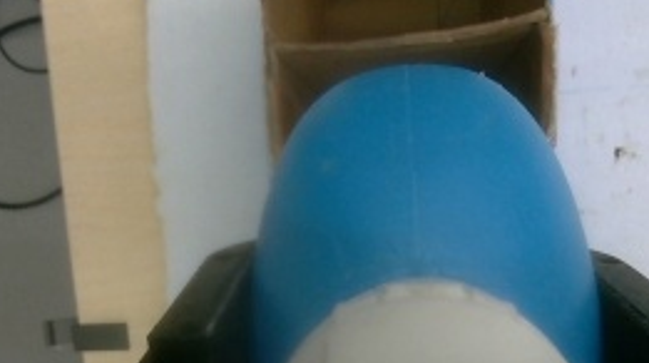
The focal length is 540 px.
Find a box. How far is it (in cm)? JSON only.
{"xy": [356, 18], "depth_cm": 33.7}
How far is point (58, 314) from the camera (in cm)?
107.8
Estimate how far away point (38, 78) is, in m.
1.026
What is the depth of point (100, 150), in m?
0.385
